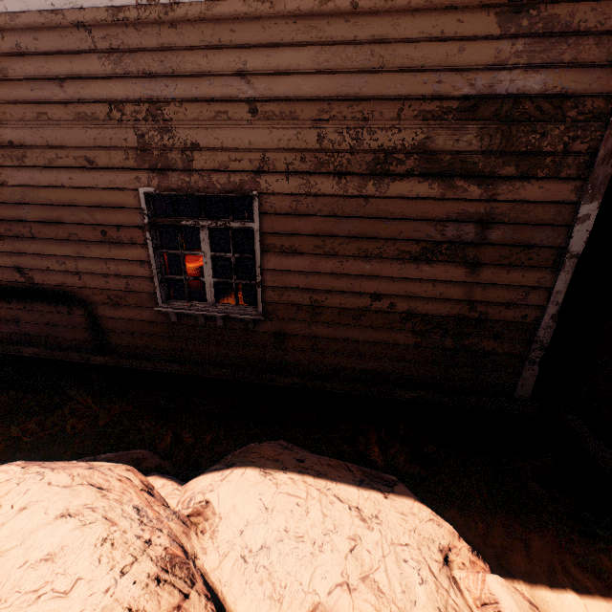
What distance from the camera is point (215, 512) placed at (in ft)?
8.41

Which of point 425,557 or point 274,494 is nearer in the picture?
point 425,557

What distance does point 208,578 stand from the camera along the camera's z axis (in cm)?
206

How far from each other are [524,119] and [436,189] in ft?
2.95

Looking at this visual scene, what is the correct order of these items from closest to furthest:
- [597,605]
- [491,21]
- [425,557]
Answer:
[425,557]
[491,21]
[597,605]

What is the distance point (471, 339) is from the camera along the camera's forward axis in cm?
362

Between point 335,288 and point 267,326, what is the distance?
3.39ft

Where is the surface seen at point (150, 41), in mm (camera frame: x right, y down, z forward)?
(-1510, -2569, 2973)

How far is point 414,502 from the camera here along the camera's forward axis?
2.80 m

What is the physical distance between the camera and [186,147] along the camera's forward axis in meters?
3.29

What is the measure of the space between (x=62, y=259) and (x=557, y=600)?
6579 mm

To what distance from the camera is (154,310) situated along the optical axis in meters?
4.16

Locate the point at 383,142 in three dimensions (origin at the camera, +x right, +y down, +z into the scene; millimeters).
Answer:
(760, -1598, 2982)

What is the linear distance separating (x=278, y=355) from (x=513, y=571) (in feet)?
10.7

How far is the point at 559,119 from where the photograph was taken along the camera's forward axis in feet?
8.95

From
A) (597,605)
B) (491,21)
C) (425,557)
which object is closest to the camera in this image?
(425,557)

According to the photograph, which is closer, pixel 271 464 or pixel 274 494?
pixel 274 494

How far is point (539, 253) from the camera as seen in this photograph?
10.4ft

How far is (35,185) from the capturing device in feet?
12.2

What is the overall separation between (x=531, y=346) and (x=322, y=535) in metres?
3.02

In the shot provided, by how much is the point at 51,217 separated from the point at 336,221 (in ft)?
11.8

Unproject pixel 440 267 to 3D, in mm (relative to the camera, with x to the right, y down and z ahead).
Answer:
(1476, -425, 3361)

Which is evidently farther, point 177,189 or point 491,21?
point 177,189
